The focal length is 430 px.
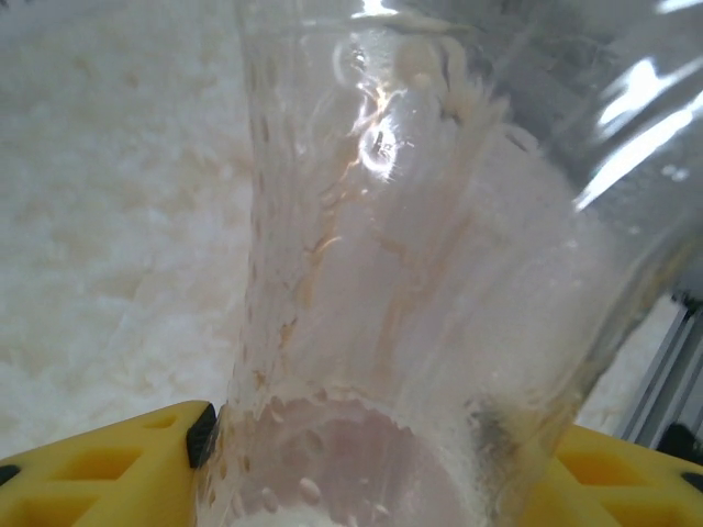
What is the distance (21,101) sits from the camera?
0.383 m

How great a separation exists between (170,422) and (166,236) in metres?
0.339

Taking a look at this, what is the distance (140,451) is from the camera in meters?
0.070

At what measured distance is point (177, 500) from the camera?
7.3 cm

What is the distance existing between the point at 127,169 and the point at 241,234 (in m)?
0.118

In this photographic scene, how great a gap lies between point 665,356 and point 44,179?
2.351 ft

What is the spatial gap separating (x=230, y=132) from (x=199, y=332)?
205mm

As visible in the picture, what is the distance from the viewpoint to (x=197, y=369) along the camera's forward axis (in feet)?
1.197

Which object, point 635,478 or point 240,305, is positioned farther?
point 240,305

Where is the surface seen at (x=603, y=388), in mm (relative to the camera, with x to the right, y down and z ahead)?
(300, 140, 495)

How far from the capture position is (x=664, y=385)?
1.739 feet

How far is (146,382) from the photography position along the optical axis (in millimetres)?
350

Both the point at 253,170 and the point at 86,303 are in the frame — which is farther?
the point at 253,170

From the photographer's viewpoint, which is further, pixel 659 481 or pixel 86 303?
pixel 86 303

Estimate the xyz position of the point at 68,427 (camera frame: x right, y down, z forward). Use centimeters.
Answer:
(-20.9, 12.2, 32.4)

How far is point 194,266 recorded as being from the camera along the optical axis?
0.389 m

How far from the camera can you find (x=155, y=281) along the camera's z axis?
375mm

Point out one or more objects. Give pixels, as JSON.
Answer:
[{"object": "clear bottle", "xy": [417, 276]}]
